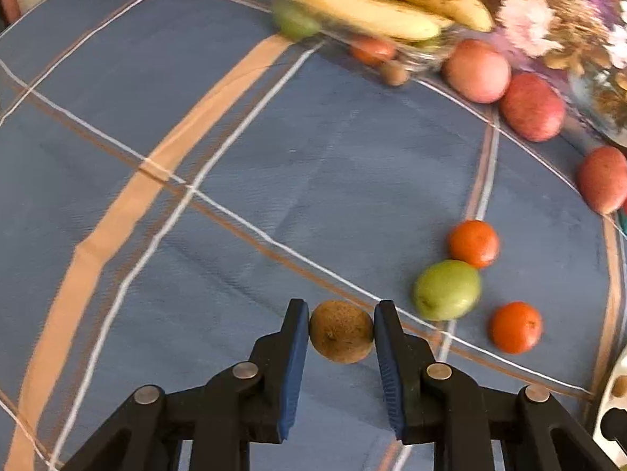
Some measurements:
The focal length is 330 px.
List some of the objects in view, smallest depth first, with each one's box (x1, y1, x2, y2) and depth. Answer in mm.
- green fruit: [414, 260, 481, 321]; 187 mm
- green fruit: [272, 1, 321, 42]; 265 mm

